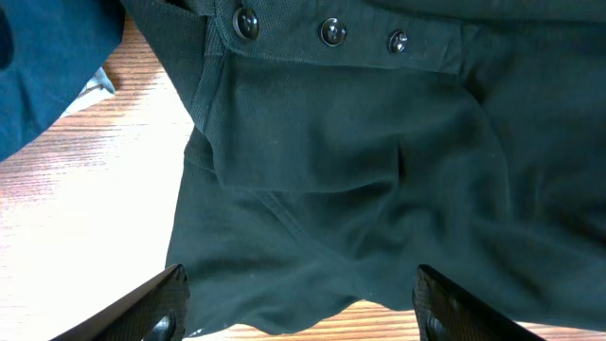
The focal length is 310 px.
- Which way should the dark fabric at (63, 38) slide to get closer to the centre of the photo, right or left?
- Right
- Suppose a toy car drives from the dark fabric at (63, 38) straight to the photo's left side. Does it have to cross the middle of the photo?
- No
